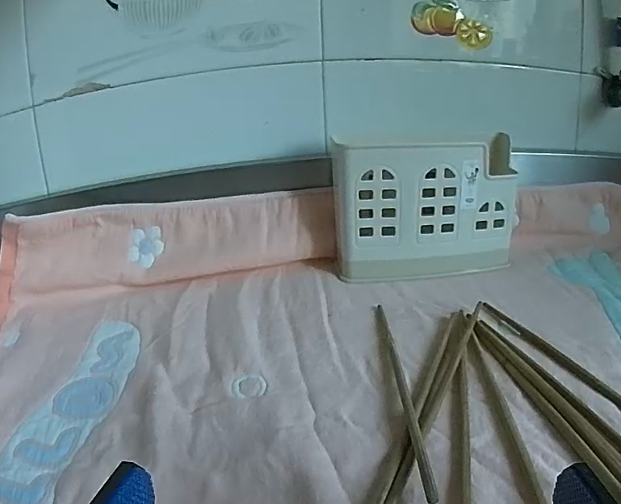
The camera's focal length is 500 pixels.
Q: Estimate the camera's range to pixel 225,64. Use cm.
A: Estimated at 51.0 cm.
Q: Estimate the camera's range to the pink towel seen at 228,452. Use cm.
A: Estimated at 29.5 cm.
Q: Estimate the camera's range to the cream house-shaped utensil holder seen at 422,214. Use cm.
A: Estimated at 48.7 cm.
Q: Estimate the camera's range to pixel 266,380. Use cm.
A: Estimated at 36.4 cm.
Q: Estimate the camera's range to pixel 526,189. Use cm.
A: Estimated at 56.2 cm.
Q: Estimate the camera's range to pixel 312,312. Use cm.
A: Estimated at 45.4 cm.
